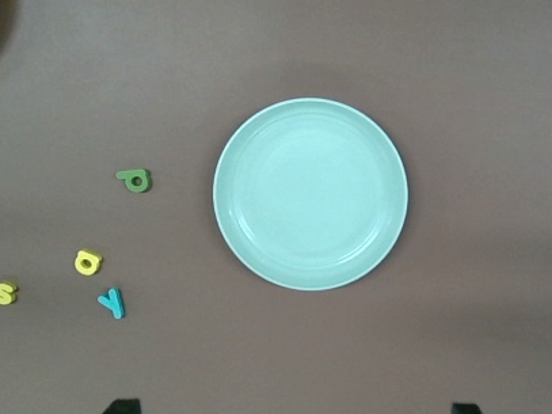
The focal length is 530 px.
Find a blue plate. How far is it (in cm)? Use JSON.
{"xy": [309, 187], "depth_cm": 55.7}
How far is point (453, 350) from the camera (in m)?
0.596
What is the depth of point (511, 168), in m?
0.555
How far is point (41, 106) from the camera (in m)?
0.548
